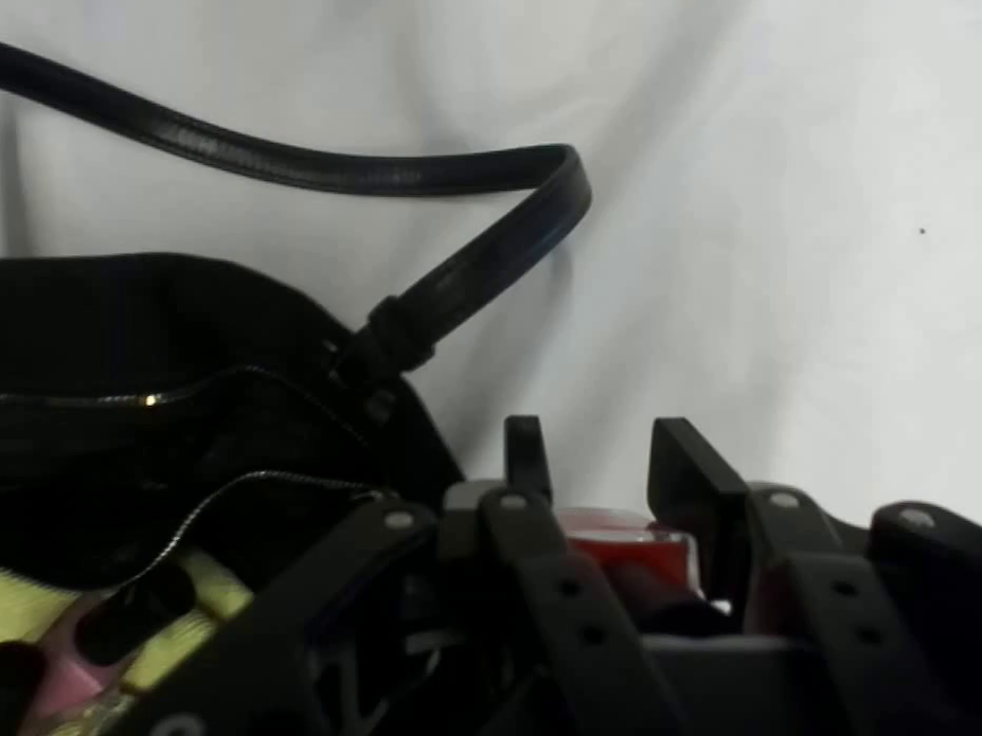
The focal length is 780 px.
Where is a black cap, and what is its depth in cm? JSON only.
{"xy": [153, 602], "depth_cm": 23.1}
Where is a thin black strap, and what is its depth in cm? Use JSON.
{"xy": [416, 316], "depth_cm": 19.4}
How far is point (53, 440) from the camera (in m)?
0.219
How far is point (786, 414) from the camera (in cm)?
32.8
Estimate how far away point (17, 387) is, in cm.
20.6
